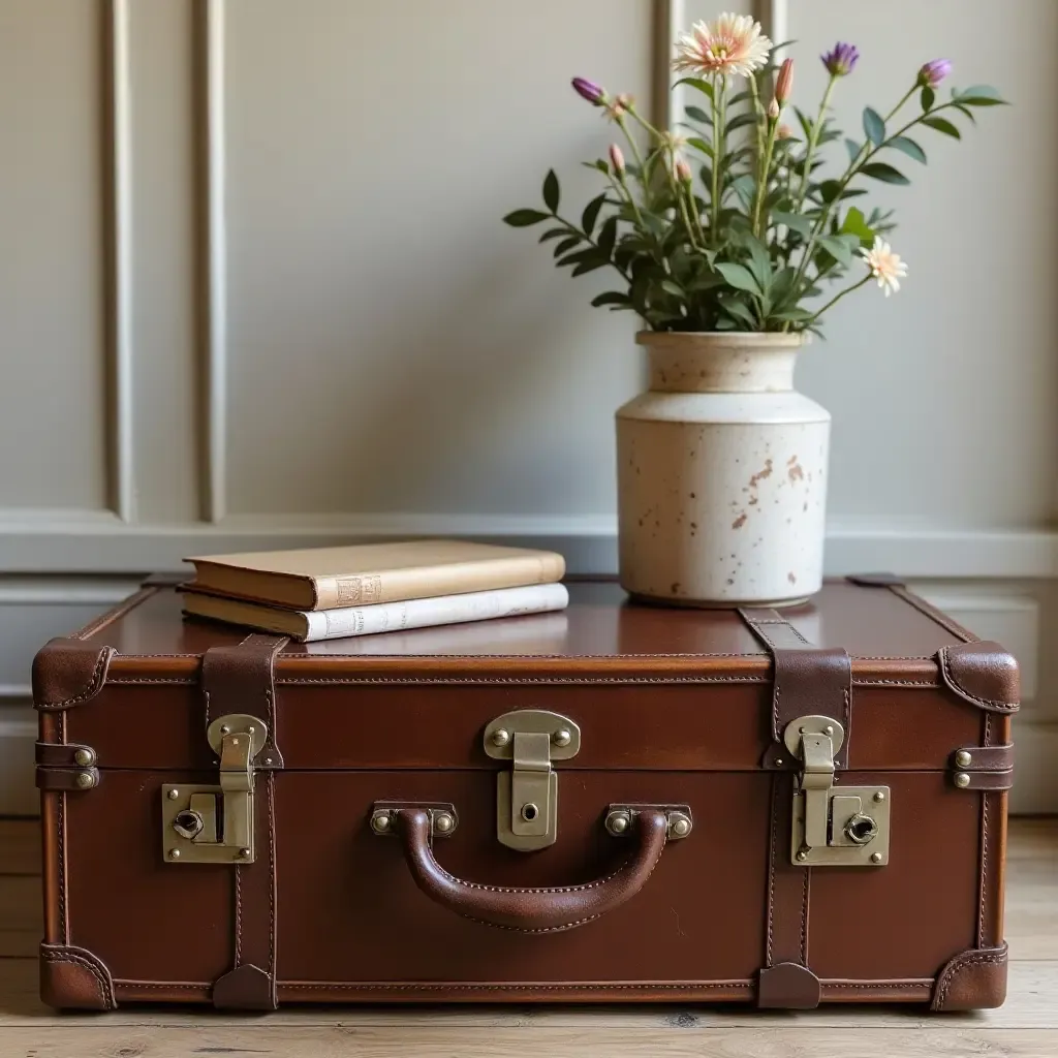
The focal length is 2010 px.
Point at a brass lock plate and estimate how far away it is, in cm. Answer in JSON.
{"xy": [217, 804], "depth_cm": 123.1}
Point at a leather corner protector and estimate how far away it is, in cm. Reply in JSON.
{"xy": [69, 673], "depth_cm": 122.7}
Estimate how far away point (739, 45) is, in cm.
132.1
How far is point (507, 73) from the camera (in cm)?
153.1
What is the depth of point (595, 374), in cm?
156.4
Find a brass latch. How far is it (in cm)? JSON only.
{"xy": [833, 804], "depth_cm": 123.1}
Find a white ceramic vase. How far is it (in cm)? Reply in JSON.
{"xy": [722, 473], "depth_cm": 137.7}
